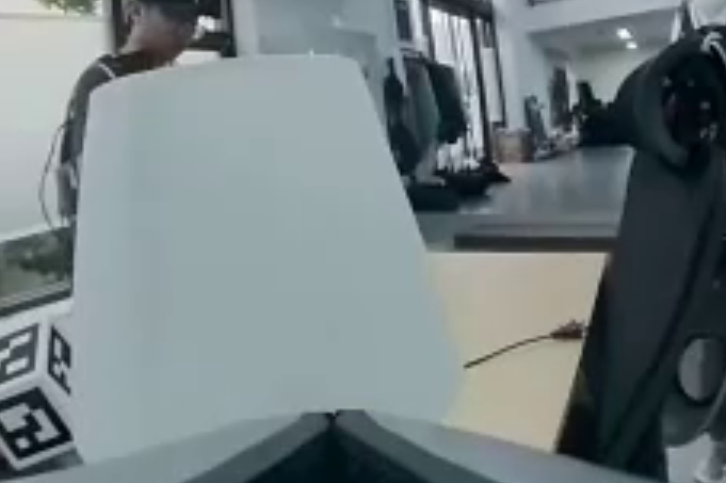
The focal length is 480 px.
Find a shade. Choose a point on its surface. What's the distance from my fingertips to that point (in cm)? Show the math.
Where the fingertips would meet: pixel (305, 406), depth ≈ 10.7 cm
Shade: pixel (247, 254), depth ≈ 18.2 cm
Ahead = object depth - fingertip depth = 18.2 - 10.7 = 7.5 cm
Right of the fingertips ≈ -2.6 cm
Down from the fingertips ≈ -2.4 cm
Total distance = √(ahead² + right² + down²) = √(7.5² + (-2.6)² + (-2.4)²) = 8.3 cm
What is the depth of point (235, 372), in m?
0.18
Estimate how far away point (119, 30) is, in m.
2.88
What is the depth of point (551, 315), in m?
0.72
